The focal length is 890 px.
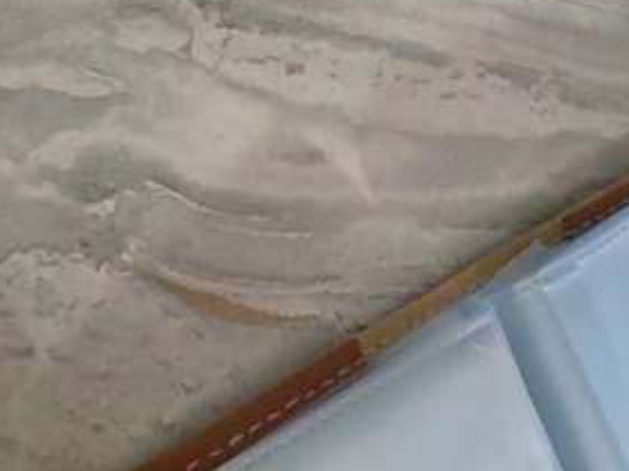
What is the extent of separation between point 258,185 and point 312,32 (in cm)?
2.4

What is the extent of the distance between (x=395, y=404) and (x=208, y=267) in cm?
3.0

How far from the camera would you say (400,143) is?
0.13m

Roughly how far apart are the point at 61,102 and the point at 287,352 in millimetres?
42

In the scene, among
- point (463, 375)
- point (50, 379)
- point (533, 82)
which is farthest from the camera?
point (533, 82)

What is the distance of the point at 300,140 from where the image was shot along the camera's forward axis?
0.12 m

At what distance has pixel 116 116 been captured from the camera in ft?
0.34

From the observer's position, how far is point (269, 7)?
12.0 centimetres

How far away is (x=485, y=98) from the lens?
14.2 cm

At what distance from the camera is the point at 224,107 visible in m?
0.11

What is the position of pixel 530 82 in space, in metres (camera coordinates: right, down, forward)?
(0.035, -0.025, 0.148)

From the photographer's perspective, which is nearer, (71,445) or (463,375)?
(71,445)

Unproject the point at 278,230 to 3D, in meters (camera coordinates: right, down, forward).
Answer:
(-0.005, -0.001, 0.116)

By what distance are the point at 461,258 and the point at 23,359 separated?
6.7 centimetres

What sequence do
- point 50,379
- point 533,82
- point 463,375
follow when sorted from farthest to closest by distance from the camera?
point 533,82 → point 463,375 → point 50,379

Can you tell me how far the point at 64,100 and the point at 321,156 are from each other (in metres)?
0.04

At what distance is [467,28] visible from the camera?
142 mm

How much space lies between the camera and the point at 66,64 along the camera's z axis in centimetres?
10.2

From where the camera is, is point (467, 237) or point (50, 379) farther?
point (467, 237)

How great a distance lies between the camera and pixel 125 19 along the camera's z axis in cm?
10.7

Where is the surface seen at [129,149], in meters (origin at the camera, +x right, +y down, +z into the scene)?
(-0.022, -0.010, 0.105)

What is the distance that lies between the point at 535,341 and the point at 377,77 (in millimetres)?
43
